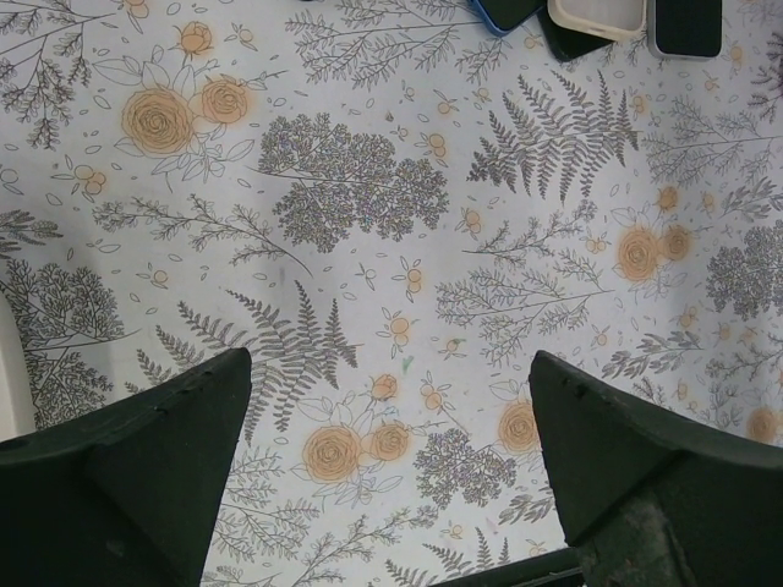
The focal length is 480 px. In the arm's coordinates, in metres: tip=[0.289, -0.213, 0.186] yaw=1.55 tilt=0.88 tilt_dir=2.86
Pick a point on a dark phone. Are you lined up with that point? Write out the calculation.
Dark phone: at (567, 43)
Going straight down, the gripper lands at: (309, 320)
Gap right in the image: about 0.185 m
Gap up in the image: about 0.205 m
Image right, in the arm's axes = (cos(yaw), sin(yaw)) = (cos(1.55), sin(1.55)) = (0.021, 1.000)
Image up, in the arm's axes = (-sin(yaw), cos(yaw)) = (-1.000, 0.021)
Move = gap right * image right + gap up * image up = 0.185 * (0.021, 1.000) + 0.205 * (-1.000, 0.021) = (-0.201, 0.189) m
Goal = tip + move = (0.289, -0.213) + (-0.201, 0.189) = (0.088, -0.024) m
Length of the move = sqrt((-0.201)^2 + 0.189^2) = 0.276 m
Lined up (within 0.02 m)? 0.276 >= 0.02, so no
